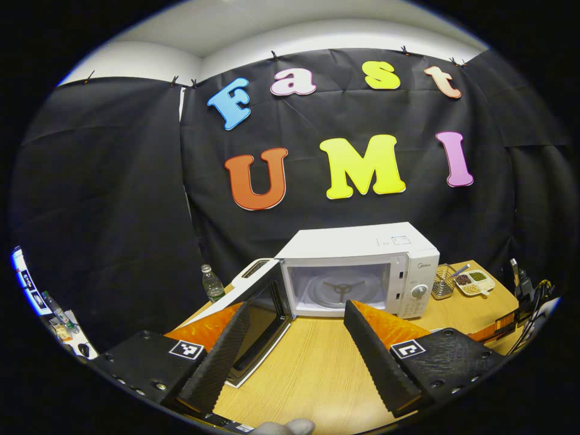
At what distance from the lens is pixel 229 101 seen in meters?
0.798

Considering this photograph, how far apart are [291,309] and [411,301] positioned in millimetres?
325

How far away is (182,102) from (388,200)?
1.270 m

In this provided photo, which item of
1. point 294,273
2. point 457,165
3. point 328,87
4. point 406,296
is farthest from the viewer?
point 328,87

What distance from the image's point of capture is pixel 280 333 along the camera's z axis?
16.83 inches

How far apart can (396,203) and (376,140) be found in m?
0.317

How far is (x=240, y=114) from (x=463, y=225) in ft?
4.018

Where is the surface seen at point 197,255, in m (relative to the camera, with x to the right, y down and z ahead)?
(-0.476, 0.215, 0.890)

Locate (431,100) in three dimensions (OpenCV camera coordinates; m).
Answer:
(0.656, -0.646, 0.566)

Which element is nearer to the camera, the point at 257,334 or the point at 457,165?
the point at 257,334

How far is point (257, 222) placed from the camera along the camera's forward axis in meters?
0.859

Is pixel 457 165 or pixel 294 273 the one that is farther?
pixel 457 165

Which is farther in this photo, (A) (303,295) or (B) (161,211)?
(B) (161,211)

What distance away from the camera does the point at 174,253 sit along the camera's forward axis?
0.801 meters

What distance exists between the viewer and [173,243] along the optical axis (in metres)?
0.800

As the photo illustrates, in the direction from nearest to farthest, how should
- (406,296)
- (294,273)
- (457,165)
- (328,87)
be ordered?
(406,296) → (294,273) → (457,165) → (328,87)

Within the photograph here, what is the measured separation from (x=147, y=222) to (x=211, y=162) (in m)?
0.450

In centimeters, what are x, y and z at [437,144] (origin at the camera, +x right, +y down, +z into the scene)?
(64.7, -37.6, 61.4)

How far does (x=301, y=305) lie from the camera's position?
0.520 meters

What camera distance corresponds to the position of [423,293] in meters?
0.339

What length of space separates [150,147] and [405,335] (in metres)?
1.071

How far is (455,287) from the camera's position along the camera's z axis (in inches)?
17.14

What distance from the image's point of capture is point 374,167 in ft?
2.378
